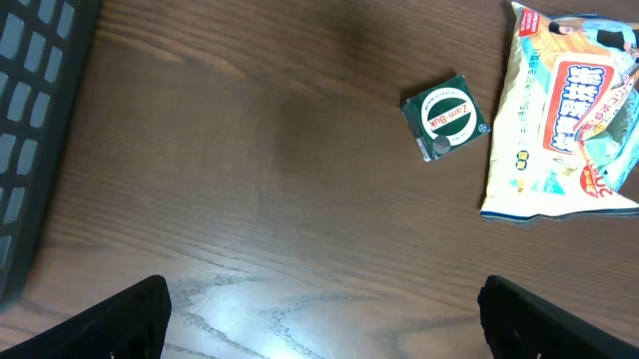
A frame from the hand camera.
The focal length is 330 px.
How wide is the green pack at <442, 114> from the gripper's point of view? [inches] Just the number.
2.6
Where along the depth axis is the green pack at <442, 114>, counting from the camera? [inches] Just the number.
12.0
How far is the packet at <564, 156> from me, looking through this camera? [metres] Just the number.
0.296
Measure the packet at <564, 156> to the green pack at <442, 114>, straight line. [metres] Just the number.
0.118
